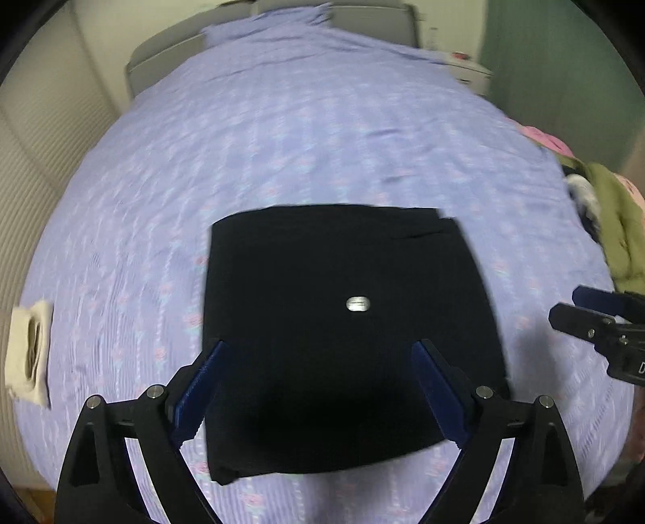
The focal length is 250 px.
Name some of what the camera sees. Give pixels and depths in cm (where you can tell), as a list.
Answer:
- grey headboard (169, 61)
- folded cream cloth (28, 359)
- lilac bedspread (306, 137): 38.7 cm
- nightstand (468, 69)
- black pants (347, 323): 24.5 cm

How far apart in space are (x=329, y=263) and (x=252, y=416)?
0.18 metres

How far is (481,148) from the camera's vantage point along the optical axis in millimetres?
366

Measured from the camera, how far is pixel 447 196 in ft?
1.04

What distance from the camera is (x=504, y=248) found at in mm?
274

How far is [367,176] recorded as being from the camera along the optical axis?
1.105ft

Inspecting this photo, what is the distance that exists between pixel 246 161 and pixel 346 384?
364 millimetres

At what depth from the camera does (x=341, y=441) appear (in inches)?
7.47

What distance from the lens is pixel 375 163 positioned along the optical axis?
13.74 inches

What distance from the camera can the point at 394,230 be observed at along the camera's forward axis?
11.32 inches

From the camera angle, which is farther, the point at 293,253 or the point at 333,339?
the point at 293,253

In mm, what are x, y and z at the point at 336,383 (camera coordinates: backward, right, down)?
(-217, 15, 102)

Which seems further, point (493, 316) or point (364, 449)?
point (493, 316)

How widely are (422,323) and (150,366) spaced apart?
1.060 feet

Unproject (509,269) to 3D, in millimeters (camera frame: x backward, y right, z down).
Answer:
(-261, 251, -7)

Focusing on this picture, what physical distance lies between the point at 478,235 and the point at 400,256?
0.418ft

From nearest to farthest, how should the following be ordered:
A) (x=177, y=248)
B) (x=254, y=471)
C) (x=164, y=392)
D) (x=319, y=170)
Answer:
(x=164, y=392)
(x=254, y=471)
(x=177, y=248)
(x=319, y=170)

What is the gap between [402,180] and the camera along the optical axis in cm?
33.3
